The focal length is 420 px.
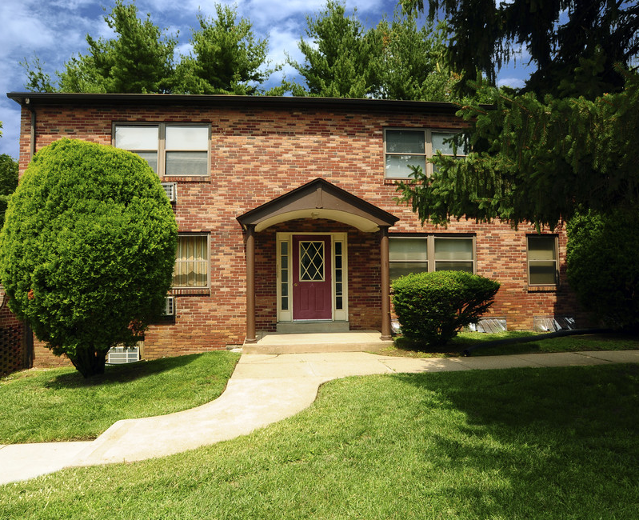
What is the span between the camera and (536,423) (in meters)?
4.28

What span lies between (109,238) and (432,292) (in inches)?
229

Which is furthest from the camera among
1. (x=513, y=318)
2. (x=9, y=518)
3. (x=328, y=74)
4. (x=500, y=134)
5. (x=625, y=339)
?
(x=328, y=74)

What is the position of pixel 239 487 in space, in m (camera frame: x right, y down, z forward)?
(-0.58, 1.66, 3.05)

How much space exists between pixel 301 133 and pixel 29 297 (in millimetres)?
7024

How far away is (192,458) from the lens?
141 inches

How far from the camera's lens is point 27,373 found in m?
8.75

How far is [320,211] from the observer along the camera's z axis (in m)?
9.65

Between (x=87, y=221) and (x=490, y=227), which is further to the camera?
(x=490, y=227)

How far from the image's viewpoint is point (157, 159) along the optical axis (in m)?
10.3

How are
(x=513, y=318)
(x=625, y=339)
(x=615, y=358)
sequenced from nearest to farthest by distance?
(x=615, y=358)
(x=625, y=339)
(x=513, y=318)

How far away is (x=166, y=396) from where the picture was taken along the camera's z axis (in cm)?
566

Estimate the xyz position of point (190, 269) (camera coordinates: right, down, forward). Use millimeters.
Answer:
(-3189, 225, 10249)

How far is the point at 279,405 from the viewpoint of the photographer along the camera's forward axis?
201 inches

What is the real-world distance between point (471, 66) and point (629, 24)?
1.66 meters

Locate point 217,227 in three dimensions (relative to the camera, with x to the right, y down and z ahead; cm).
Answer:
(-253, -80, 1024)

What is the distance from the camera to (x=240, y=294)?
33.5ft

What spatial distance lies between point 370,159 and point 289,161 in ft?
7.01

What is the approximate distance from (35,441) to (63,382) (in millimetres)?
2735

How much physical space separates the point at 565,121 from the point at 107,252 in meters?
6.04

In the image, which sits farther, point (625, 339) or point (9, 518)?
point (625, 339)

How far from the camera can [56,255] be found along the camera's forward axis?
20.2 feet

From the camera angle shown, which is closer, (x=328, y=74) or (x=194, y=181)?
(x=194, y=181)
